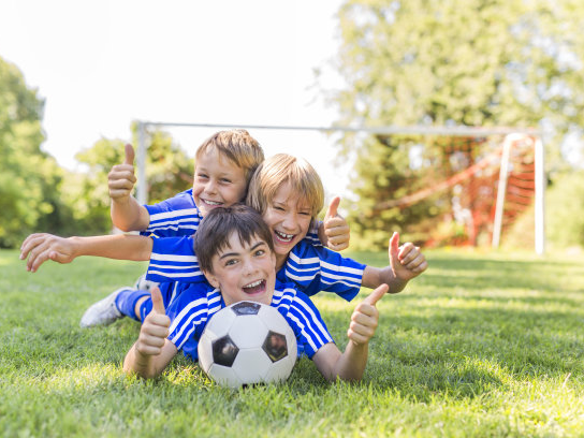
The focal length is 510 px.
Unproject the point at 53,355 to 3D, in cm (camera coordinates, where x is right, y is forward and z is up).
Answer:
(-125, 261, -72)

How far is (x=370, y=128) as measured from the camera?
1272cm

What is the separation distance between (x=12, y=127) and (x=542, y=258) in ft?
79.1

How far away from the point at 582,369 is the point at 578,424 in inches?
35.8

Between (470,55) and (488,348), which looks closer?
(488,348)

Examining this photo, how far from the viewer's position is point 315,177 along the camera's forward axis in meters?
2.69

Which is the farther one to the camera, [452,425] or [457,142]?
[457,142]

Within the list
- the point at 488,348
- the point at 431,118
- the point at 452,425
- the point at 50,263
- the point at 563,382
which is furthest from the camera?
the point at 431,118

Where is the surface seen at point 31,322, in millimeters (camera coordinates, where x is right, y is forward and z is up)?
(-1835, 3515, -730)

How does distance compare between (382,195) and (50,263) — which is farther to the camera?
(382,195)

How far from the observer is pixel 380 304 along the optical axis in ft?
16.0

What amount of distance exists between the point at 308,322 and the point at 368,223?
18566mm

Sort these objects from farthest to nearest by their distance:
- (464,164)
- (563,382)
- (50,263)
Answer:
(464,164), (50,263), (563,382)

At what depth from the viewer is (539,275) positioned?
26.3 ft

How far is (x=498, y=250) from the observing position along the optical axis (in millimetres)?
16441

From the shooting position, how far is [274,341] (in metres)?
2.20

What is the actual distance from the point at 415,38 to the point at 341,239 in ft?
78.0

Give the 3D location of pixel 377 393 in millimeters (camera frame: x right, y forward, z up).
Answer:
(339, 2022, -694)

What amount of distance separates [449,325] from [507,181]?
53.4 ft

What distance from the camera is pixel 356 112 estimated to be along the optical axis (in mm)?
25852

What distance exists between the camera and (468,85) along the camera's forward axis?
874 inches

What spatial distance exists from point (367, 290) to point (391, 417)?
4.52 metres

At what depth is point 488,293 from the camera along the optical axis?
573cm
